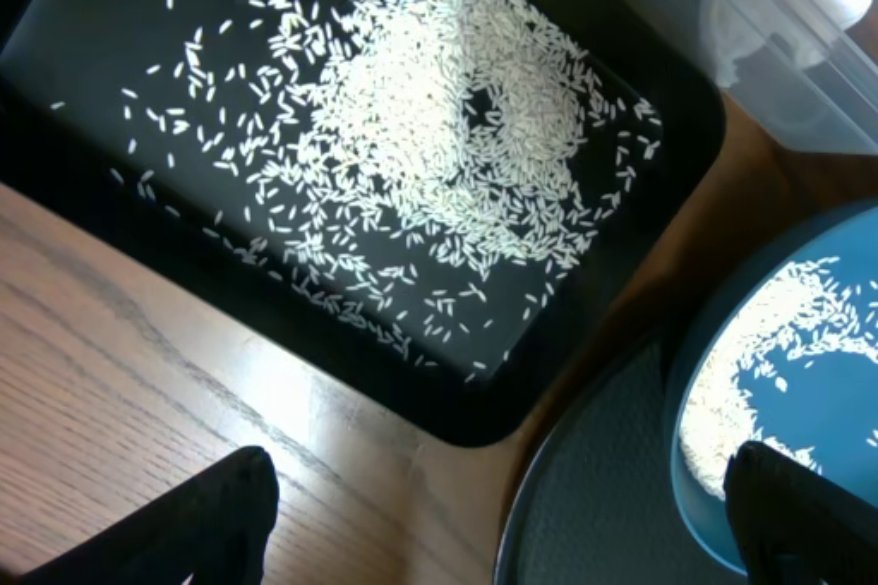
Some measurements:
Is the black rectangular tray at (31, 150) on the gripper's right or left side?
Left
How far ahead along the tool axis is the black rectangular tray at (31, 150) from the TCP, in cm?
16 centimetres
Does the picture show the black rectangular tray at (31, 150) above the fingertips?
Yes
